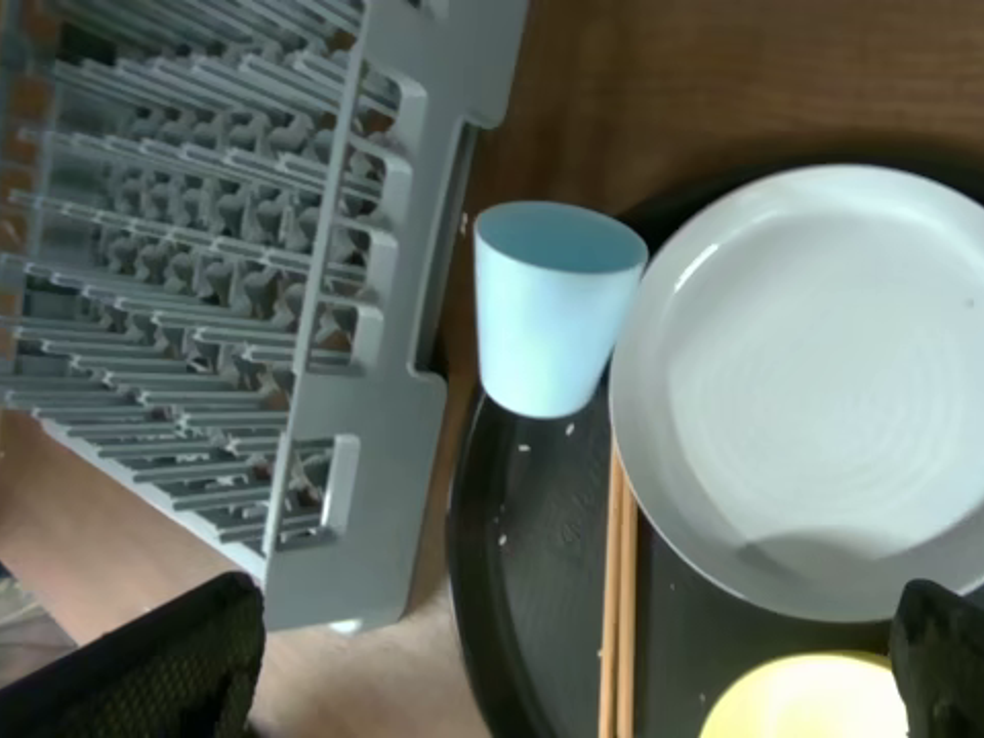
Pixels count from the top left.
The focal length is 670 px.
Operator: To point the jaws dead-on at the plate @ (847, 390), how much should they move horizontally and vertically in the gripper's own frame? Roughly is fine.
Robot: Right 12 centimeters, then down 6 centimeters.
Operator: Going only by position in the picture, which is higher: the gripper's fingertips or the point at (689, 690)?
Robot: The gripper's fingertips.
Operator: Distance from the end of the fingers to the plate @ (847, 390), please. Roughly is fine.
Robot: 22 centimeters.
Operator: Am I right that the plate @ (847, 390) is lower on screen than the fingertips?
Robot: No.
